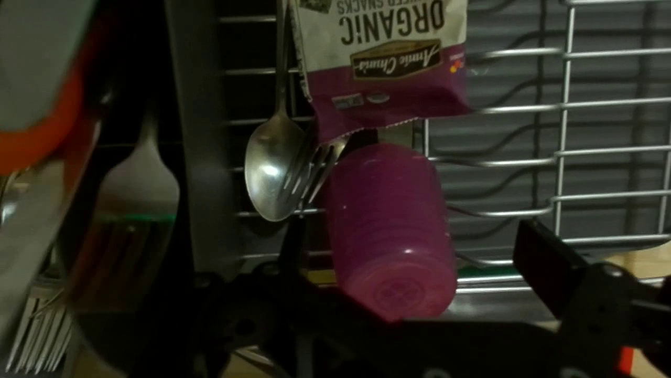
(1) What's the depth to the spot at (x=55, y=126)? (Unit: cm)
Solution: 11.6
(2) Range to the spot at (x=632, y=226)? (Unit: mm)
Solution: 288
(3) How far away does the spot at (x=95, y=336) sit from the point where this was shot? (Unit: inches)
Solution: 6.3
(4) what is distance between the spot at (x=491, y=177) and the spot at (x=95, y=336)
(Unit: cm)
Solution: 25.3
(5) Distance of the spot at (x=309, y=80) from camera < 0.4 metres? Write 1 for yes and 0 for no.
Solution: 1
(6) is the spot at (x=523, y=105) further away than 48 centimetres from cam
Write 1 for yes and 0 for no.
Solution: 0
